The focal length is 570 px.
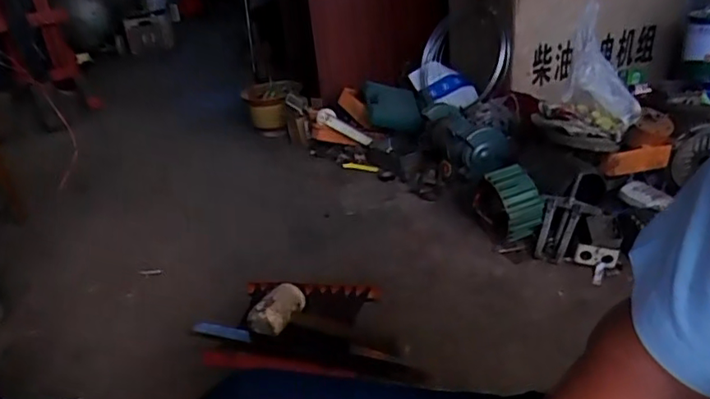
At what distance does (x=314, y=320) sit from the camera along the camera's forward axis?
1013mm

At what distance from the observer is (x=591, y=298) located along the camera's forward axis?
1.211m

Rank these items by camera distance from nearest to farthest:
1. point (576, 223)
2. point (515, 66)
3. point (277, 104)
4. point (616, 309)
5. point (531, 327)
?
point (616, 309), point (531, 327), point (576, 223), point (515, 66), point (277, 104)

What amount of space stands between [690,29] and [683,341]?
156.7 centimetres

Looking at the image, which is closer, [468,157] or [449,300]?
[449,300]

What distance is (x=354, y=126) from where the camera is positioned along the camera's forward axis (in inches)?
77.34

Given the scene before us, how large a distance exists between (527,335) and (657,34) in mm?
1038

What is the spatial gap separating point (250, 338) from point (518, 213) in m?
0.693

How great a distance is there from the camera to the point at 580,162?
1.330 m

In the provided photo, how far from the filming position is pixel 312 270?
1.425 meters

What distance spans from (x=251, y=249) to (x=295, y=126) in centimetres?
70.3

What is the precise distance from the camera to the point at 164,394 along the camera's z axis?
1.181m

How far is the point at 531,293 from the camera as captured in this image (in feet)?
4.086

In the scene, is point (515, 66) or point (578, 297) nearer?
point (578, 297)

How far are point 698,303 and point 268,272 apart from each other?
1.263 metres

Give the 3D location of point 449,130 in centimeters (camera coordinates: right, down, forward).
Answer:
(26.8, -19.6, 159.7)

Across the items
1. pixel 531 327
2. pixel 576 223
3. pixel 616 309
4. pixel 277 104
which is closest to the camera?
pixel 616 309

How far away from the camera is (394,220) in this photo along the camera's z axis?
1551 mm

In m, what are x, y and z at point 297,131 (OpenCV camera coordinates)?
(-0.212, -0.248, 2.067)

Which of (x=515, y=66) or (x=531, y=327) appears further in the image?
(x=515, y=66)

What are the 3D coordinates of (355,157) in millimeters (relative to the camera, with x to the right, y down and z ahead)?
(1, -144, 1928)

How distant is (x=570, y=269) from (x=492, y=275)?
0.174 metres

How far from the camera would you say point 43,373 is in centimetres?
120.2
